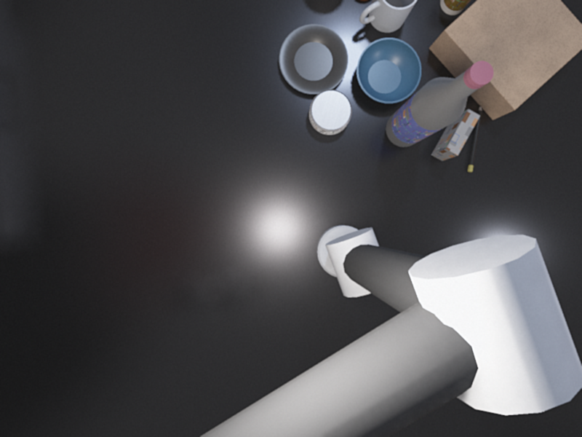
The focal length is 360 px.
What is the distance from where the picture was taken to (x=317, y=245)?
74.0 centimetres

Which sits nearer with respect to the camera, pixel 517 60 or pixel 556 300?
pixel 556 300

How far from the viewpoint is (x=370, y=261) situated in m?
0.43

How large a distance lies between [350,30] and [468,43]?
0.766 ft

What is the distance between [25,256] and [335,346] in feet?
2.23

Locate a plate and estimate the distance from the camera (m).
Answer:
(313, 59), 0.744 m

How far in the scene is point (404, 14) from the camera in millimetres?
691

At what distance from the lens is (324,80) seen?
0.74 m

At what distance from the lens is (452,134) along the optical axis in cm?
69.0

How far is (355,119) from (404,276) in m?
0.50

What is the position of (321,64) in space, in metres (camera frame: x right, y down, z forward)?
(0.065, -0.321, 0.745)

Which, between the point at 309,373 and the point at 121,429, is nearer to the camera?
the point at 309,373

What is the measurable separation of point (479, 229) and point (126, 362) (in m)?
0.80

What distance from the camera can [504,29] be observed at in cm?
67.8

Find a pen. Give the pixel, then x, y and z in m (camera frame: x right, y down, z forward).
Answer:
[474,141], at (0.384, -0.161, 0.746)

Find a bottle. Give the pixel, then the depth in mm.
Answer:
(436, 105), 539 mm

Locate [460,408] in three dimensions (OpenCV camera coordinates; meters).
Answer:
(0.363, 0.407, 0.763)

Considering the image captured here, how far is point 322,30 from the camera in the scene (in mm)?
735

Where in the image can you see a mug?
(387, 14)

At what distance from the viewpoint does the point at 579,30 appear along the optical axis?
0.68m

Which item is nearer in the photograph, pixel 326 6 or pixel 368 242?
pixel 368 242
